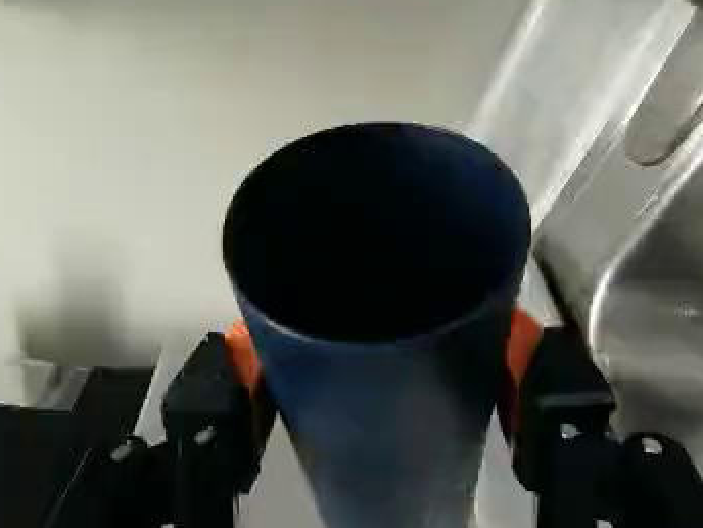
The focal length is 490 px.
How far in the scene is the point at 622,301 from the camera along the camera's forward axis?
0.365 metres

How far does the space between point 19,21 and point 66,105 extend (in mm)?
72

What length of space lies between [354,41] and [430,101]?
8.7cm

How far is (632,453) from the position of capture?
0.394 feet

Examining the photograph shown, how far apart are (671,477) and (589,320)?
287 mm

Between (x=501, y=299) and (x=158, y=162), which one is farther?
(x=158, y=162)

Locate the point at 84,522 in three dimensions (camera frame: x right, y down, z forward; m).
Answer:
(-0.056, 0.054, 0.111)

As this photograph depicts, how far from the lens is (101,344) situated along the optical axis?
65.5 centimetres

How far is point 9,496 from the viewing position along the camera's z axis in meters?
0.438

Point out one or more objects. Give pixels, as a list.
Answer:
- dark blue cup (395, 418)

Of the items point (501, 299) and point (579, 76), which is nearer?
point (501, 299)

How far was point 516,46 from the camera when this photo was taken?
0.379 meters

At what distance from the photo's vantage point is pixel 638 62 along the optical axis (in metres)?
0.362

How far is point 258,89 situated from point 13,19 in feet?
0.636

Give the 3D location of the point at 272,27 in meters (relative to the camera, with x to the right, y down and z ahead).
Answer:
(-0.064, -0.194, 0.389)

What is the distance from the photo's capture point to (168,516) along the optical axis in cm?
12.4

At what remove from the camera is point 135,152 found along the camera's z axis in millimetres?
468

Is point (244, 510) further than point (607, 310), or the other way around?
point (244, 510)
